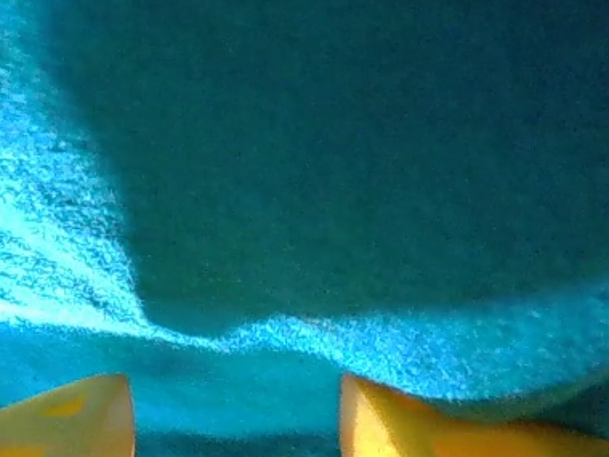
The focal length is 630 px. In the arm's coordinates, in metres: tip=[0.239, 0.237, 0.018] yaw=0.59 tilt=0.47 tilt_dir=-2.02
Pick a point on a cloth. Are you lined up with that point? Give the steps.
Cloth: pixel (244, 358)
Where the gripper would land: (259, 361)
Error right in the picture ≈ -0.003 m
Error up in the picture ≈ -0.001 m
Picture right, in the arm's axes = (cos(yaw), sin(yaw)) = (cos(0.59), sin(0.59)) = (0.831, 0.556)
Picture up, in the arm's axes = (-sin(yaw), cos(yaw)) = (-0.556, 0.831)
Move = error right · picture right + error up · picture up = -0.003 · (0.831, 0.556) + (-0.001) · (-0.556, 0.831) = (-0.002, -0.002) m
Goal = tip + move = (0.239, 0.237) + (-0.002, -0.002) = (0.237, 0.235) m
Distance to move = √((-0.002)² + (-0.002)²) = 0.003 m
Lined up (within 0.02 m)? 0.003 < 0.02, so yes
